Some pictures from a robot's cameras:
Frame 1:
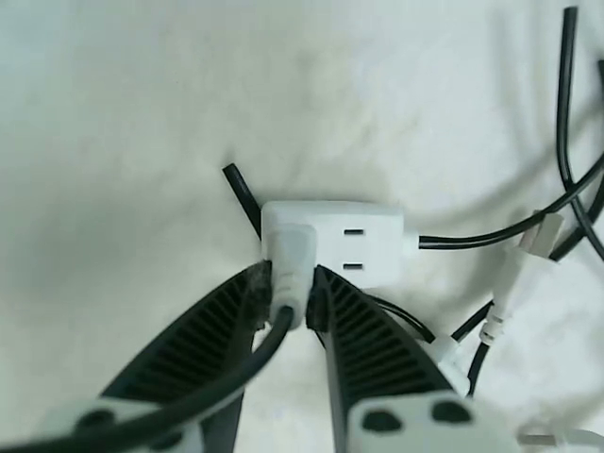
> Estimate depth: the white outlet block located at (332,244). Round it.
16 cm.
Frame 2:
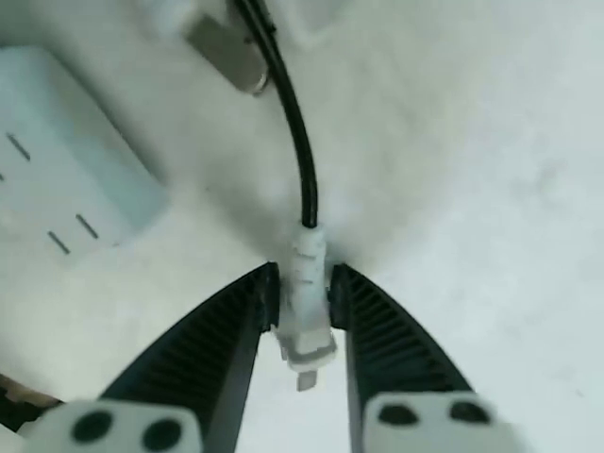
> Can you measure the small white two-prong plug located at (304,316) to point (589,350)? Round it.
8 cm.
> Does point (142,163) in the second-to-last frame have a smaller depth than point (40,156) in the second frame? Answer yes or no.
No.
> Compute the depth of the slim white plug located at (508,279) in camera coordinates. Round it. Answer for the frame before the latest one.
17 cm.
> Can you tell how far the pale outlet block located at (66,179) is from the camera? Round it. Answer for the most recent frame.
9 cm.
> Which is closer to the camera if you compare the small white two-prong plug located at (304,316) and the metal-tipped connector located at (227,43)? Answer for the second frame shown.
The metal-tipped connector.
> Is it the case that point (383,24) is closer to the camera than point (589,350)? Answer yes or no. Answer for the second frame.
Yes.
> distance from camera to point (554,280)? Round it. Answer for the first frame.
17 cm.
